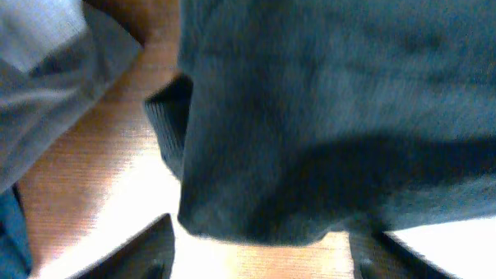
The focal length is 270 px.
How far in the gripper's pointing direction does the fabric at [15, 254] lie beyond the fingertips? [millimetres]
21 mm.
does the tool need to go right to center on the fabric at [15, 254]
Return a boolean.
False
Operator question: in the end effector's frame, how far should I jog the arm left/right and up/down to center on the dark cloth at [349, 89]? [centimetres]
Right: 2.7 cm, then up: 4.8 cm.
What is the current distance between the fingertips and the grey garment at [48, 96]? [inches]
2.9 in.
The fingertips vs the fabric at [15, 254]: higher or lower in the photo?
Higher.
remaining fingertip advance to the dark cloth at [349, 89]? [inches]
0.3 in.
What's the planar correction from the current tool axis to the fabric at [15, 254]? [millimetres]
Left: 124 mm, then down: 42 mm.
